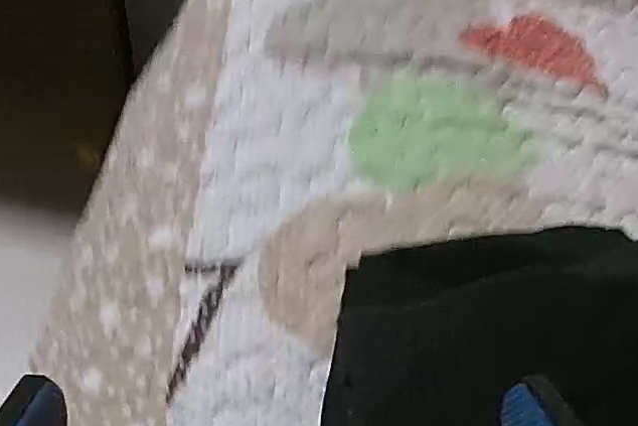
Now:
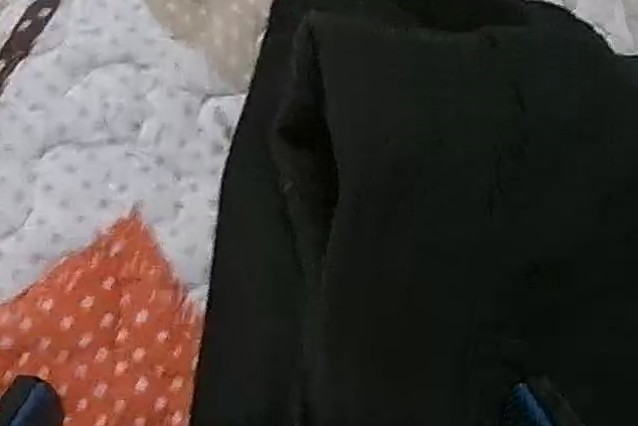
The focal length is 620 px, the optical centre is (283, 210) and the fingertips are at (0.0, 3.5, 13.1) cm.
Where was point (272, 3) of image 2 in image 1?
[341, 298]
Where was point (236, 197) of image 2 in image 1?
[328, 425]
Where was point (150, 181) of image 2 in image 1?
[282, 422]
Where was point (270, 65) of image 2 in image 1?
[339, 344]
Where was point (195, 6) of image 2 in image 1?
[297, 307]
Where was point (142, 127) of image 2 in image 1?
[274, 391]
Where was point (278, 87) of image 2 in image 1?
[340, 358]
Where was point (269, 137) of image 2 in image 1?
[341, 387]
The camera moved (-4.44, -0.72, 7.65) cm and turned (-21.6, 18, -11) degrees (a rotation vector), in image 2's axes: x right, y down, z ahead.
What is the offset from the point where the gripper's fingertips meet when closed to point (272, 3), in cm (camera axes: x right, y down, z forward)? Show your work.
In image 1: (341, 298)
Lens distortion: small
With the camera's turn undone = (341, 298) rotated by (21.6, -18, 11) degrees = (147, 50)
Parallax in x = 147 - 272 = -125 px
Pixels from centre = 147 - 283 = -136 px
Depth = (focal length * move right - pixels from centre * move ahead) / parallax = (620 * (-4.44) - (-136) * 7.65) / (-125) = (-2752.8 - (-1040.4)) / (-125) = -1712.4 / (-125) = 13.7 cm
Right of the camera: about -0.3 cm
Down from the camera: about -4.8 cm
From the fingertips = (right, down, depth) - fingertips = (-0.3, -4.8, 13.7) - (0.0, 3.5, 13.1) = (-0.3, -8.3, 0.6) cm
If I closed now, would that point be between the fingertips? no
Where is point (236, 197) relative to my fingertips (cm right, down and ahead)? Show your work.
In image 1: (328, 425)
Lens distortion: small
With the camera's turn undone = (328, 425) rotated by (21.6, -18, 11) degrees = (113, 171)
Parallax in x = 113 - 236 = -123 px
Pixels from centre = 113 - 283 = -170 px
Depth = (focal length * move right - pixels from centre * move ahead) / parallax = (620 * (-4.44) - (-170) * 7.65) / (-123) = (-2752.8 - (-1300.5)) / (-123) = -1452.3 / (-123) = 11.8 cm
Right of the camera = (x - centre x) * depth / focal length = (236 - 283) * 11.8 / 620 = -0.9 cm
Down from the camera = (y - centre y) * depth / focal length = (197 - 210) * 11.8 / 620 = -0.2 cm
From the fingertips = (right, down, depth) - fingertips = (-0.9, -0.2, 11.8) - (0.0, 3.5, 13.1) = (-0.9, -3.7, -1.3) cm
If I closed now, would that point be between the fingertips? no
